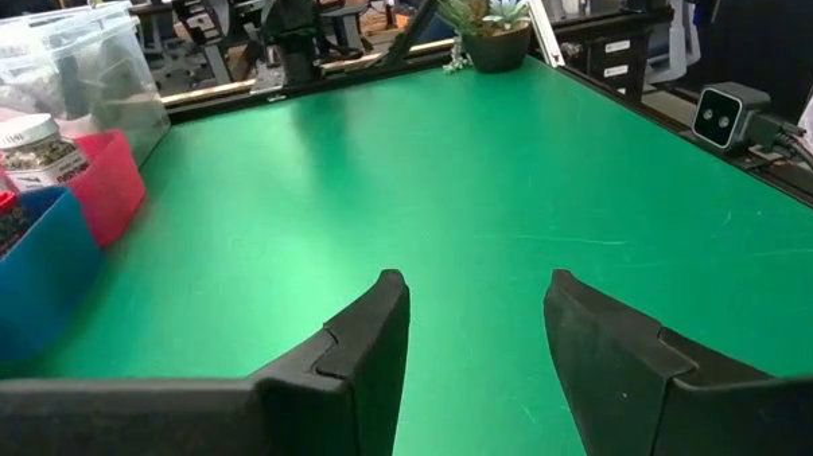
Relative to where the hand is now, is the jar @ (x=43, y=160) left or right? left
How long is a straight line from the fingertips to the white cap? around 0.426 m
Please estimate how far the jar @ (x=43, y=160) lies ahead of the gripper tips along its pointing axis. around 0.255 m
